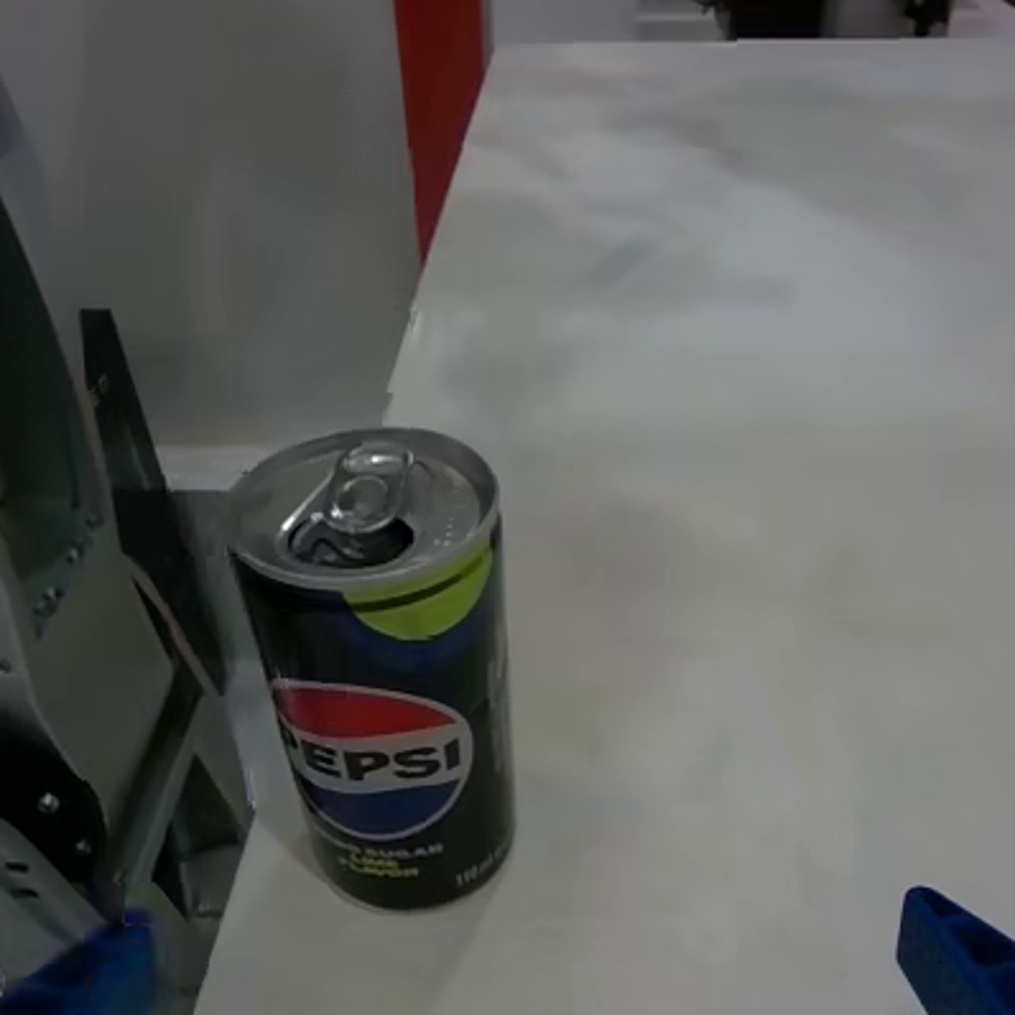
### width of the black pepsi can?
Looks like 4.7cm.

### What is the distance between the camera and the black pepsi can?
17.7cm.

